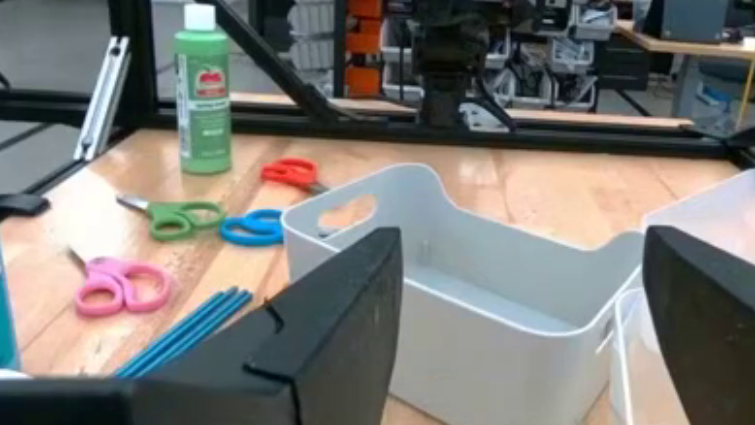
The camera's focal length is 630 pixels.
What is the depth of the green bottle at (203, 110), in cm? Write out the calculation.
Real size ≈ 16.2 cm
Edge pixels: (200, 4), (205, 173)
Size in the image = √((205 - 200)² + (173 - 4)²) = 169 px
Depth = focal length · real size / size in the image = 630 · 16.2 / 169 = 60.4 cm
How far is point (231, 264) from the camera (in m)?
0.460
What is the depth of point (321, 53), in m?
2.747
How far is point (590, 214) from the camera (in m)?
0.594
